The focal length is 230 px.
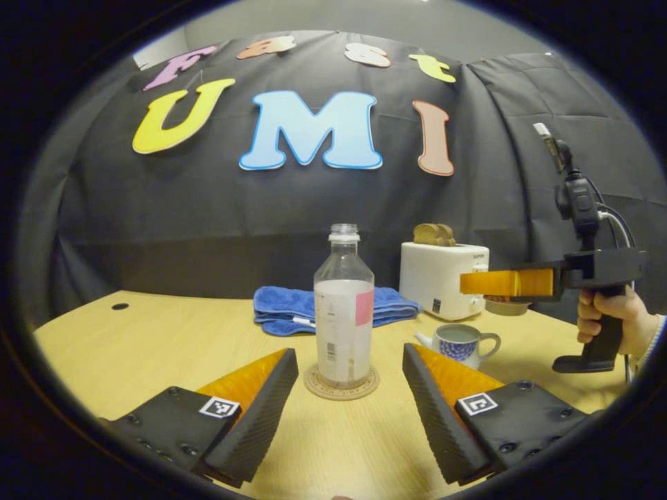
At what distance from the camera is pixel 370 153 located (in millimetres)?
533

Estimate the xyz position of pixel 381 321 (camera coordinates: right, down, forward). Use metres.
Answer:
(0.095, 0.163, 0.418)

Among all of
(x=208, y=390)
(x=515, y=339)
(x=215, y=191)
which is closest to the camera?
(x=208, y=390)

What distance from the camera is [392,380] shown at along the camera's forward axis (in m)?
0.228

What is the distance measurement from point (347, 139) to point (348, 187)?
0.520 ft

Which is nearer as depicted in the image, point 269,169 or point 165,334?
point 165,334

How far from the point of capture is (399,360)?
0.909 ft

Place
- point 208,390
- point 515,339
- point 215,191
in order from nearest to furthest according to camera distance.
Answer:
point 208,390
point 515,339
point 215,191

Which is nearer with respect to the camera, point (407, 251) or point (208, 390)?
point (208, 390)

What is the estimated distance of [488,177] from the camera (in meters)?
0.577

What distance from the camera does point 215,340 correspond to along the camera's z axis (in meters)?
0.318

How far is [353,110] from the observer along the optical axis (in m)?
0.530

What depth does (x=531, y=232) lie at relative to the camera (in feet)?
1.730

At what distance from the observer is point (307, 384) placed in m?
0.217

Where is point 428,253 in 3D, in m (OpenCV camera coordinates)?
(0.203, 0.007, 0.444)

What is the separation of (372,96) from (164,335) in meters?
0.885

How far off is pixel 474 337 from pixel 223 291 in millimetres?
560

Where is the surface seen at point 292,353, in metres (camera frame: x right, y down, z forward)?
(-0.029, 0.079, 0.134)

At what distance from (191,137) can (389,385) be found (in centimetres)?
80.6

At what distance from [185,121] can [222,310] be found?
63.8cm

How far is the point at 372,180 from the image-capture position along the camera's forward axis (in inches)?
21.38

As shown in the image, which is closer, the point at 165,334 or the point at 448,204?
the point at 165,334

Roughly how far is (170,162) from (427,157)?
2.538ft
